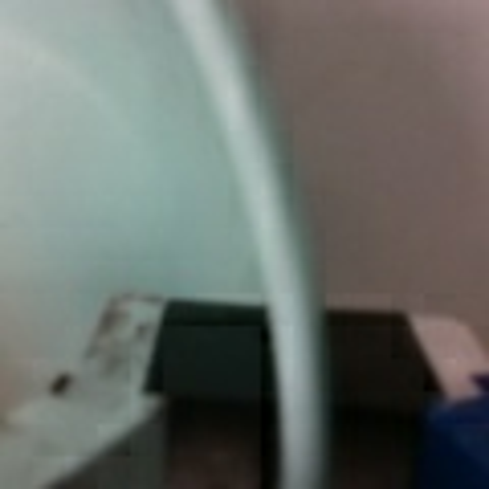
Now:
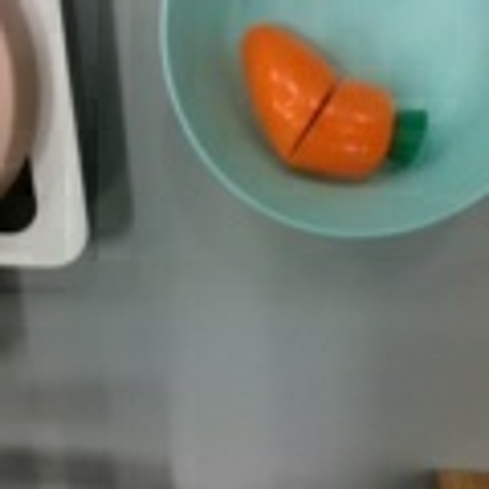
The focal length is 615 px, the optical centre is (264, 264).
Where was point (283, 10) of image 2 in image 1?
out of view
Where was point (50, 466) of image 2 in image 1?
out of view
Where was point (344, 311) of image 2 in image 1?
out of view
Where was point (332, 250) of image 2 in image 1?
out of view
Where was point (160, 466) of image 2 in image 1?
out of view
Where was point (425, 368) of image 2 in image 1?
out of view
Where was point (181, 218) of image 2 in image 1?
out of view
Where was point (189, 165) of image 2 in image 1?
out of view
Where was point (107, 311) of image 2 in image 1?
out of view
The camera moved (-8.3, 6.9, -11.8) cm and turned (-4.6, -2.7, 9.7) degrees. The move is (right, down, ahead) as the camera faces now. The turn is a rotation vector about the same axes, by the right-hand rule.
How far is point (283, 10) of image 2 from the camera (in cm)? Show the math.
Match in image 1: out of view, so can't triangulate
Depth by eye ≈ 24.0 cm
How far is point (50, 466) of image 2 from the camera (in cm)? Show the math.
Match in image 1: out of view, so can't triangulate
Depth by eye ≈ 33.8 cm
